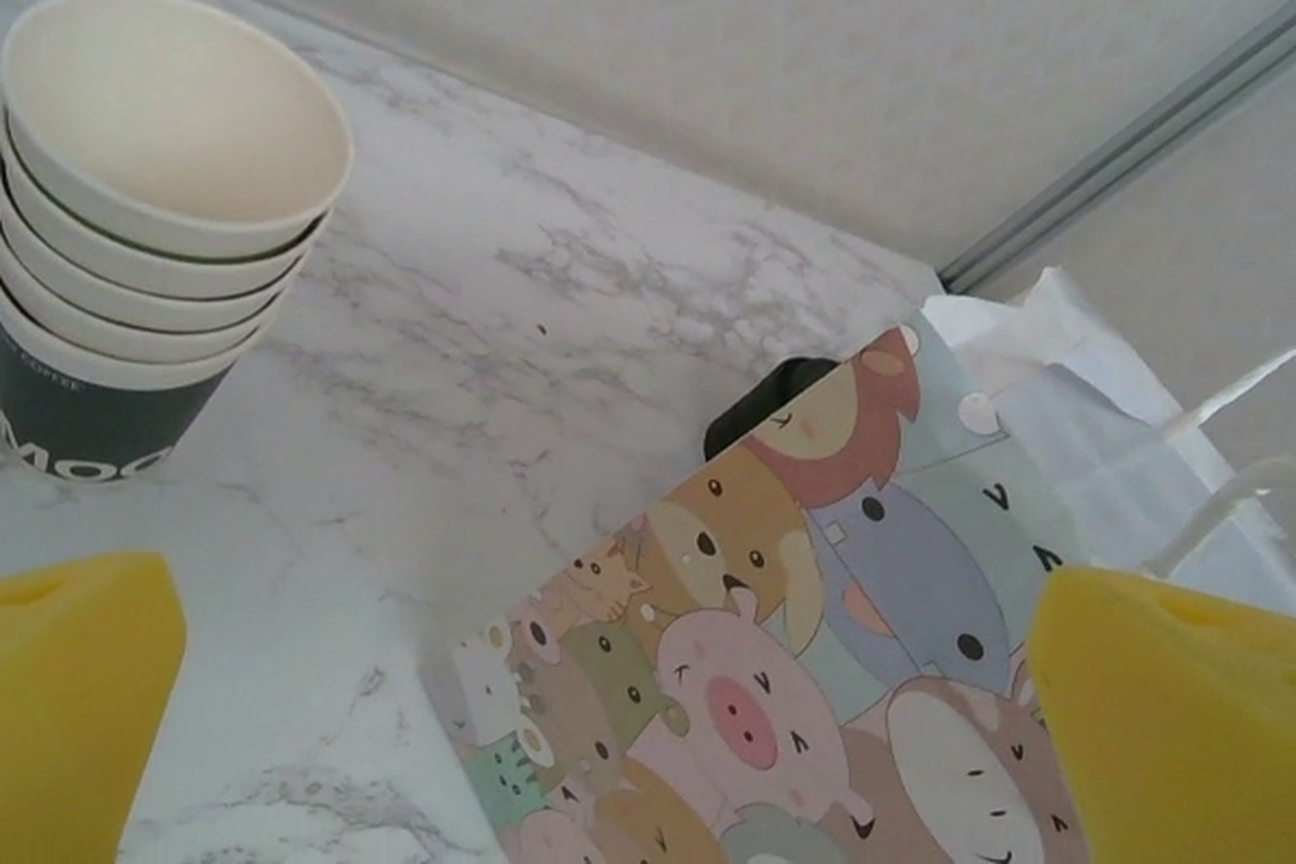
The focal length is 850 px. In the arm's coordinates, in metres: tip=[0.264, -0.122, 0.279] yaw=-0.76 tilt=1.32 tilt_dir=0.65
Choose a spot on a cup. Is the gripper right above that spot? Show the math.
Cup: pixel (163, 120)
Going straight down, the gripper lands: below the picture
Offset right in the picture ≈ -0.087 m
Offset up in the picture ≈ 0.178 m
Picture right, in the arm's axes = (cos(yaw), sin(yaw)) = (cos(-0.76), sin(-0.76)) = (0.725, -0.689)
Picture up, in the arm's axes = (-sin(yaw), cos(yaw)) = (0.689, 0.725)
Move = offset right × picture right + offset up × picture up = -0.087 × (0.725, -0.689) + 0.178 × (0.689, 0.725) = (0.060, 0.189) m
Goal = tip + move = (0.264, -0.122) + (0.060, 0.189) = (0.324, 0.067) m
Distance to move = √(0.060² + 0.189²) = 0.198 m
Lined up (within 0.02 m)? 0.198 ≥ 0.02, so no
